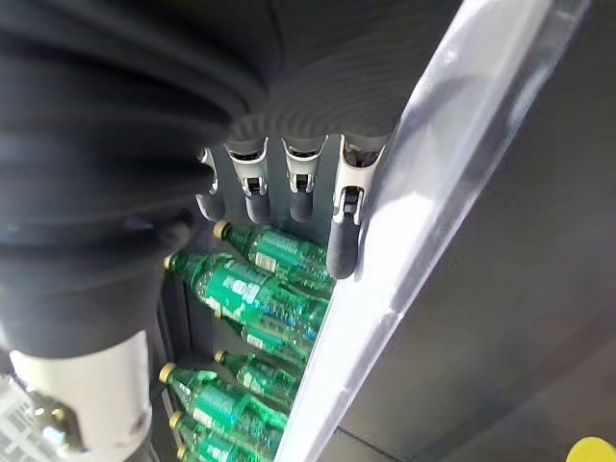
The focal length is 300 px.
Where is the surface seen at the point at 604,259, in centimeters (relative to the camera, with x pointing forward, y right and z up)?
(14.3, 14.8, -0.6)

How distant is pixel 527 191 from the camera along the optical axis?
0.419 ft

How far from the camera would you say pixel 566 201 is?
12.7 cm

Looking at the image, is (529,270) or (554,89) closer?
(554,89)

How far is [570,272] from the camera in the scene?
152mm

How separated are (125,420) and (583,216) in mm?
181

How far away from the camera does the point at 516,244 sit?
0.480 feet

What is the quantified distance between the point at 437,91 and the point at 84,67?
0.098 m

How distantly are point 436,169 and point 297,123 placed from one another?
0.050 metres

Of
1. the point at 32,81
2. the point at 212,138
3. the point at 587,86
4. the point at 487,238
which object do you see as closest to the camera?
the point at 32,81

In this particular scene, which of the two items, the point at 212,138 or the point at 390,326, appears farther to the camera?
the point at 390,326

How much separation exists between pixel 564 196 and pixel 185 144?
0.149 meters

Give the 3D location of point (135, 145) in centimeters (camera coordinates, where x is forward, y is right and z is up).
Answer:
(4.9, -2.5, 1.6)

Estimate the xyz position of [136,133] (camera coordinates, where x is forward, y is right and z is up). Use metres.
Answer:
(0.048, -0.025, 0.018)

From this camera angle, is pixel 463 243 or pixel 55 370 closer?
pixel 55 370

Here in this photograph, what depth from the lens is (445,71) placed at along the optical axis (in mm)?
95

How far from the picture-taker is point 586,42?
0.093 meters

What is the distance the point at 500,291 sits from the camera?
0.551ft

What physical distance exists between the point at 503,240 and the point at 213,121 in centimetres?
14.6

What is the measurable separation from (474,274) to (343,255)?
87 millimetres

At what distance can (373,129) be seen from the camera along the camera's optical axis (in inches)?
3.35

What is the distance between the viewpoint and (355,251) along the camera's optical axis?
4.88 inches

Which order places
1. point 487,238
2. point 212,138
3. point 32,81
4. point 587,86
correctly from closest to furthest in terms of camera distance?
point 32,81, point 212,138, point 587,86, point 487,238
